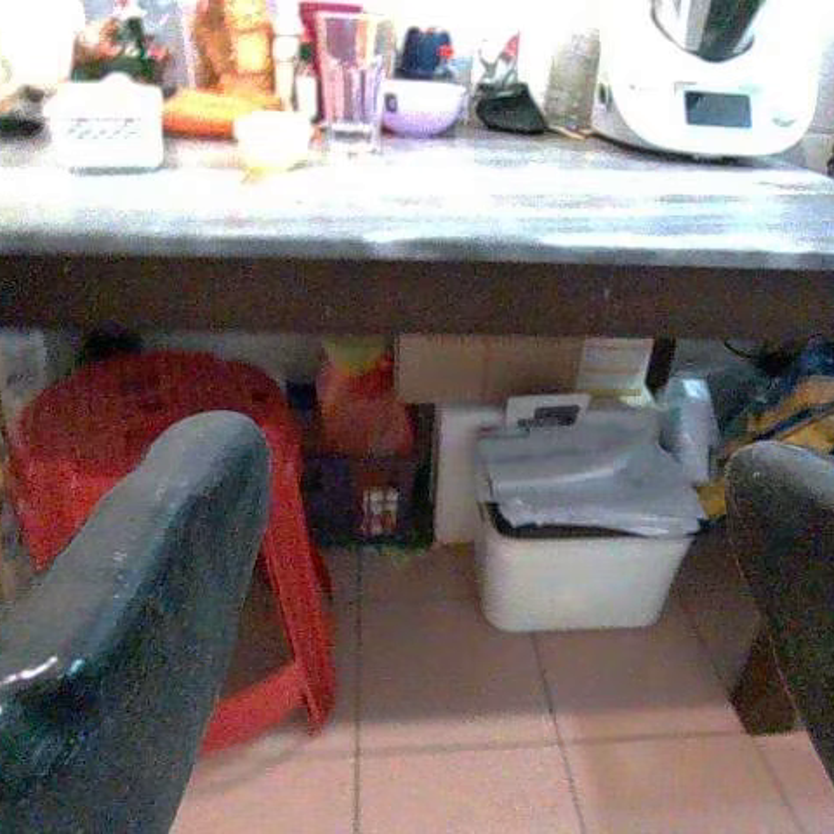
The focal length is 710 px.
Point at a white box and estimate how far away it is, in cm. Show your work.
Position in the image: (541, 582)
Edge pixels: (479, 566), (668, 593)
Apparent span = √((668 − 479)² + (593 − 566)²) = 191 px
Physical span ≈ 29.3 cm
Depth = focal length × physical span ÷ apparent span = 710 × 29.3 ÷ 191 = 108.9 cm
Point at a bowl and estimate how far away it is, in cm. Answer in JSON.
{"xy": [421, 108], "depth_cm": 91.1}
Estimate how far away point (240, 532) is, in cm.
8.8
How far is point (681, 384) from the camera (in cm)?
120.3
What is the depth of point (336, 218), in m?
0.575
